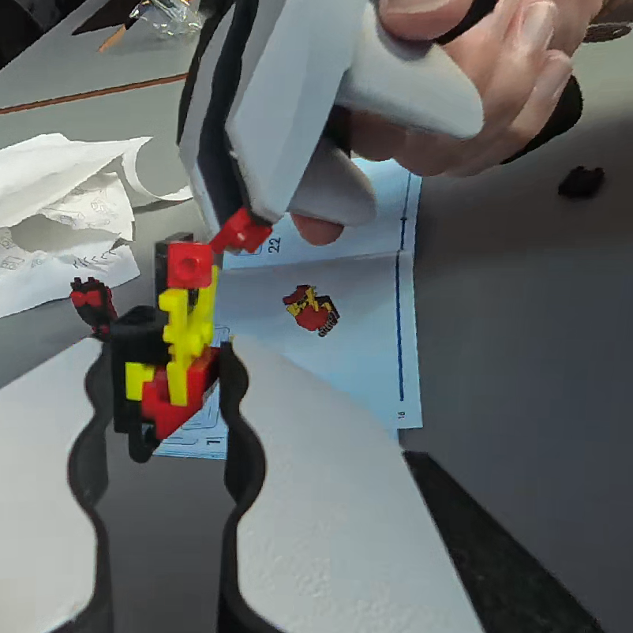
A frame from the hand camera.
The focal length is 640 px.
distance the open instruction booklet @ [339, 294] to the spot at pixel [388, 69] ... 0.148 m
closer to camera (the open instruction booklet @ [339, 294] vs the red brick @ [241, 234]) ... The red brick
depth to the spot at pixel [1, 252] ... 0.406 m
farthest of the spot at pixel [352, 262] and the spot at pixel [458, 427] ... The spot at pixel [352, 262]
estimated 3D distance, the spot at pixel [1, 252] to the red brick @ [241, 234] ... 0.339 m
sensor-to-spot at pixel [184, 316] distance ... 0.118 m
